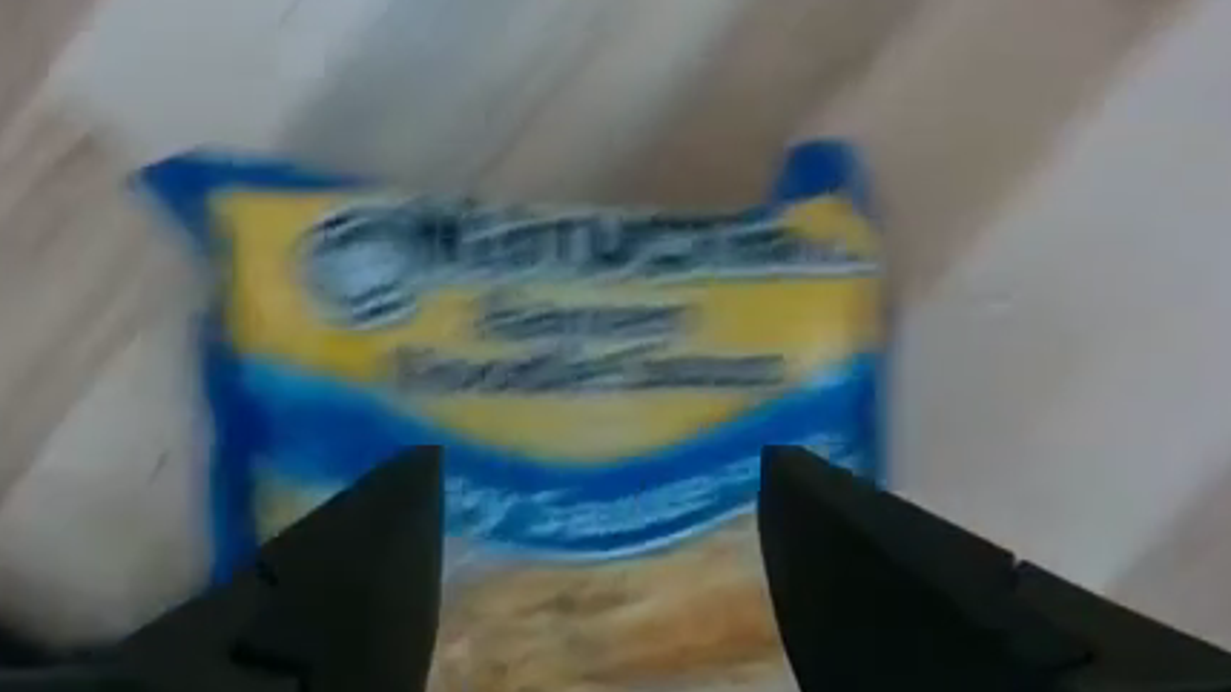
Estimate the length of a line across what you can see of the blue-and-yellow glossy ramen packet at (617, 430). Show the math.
Actual span ≈ 12.3 cm
Edge pixels: (215, 438), (881, 426)
Apparent span = √((881 - 215)² + (438 - 426)²) = 666 px
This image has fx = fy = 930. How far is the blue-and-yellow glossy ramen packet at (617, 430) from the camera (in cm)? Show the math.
Depth = focal length · actual span / apparent span = 930 · 12.3 / 666 = 17.2 cm
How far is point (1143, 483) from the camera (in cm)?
22.8
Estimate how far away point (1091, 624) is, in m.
0.064
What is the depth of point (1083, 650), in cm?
6.1
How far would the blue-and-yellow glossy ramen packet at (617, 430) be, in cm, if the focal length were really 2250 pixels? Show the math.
Depth = focal length · actual span / apparent span = 2250 · 12.3 / 666 = 41.6 cm
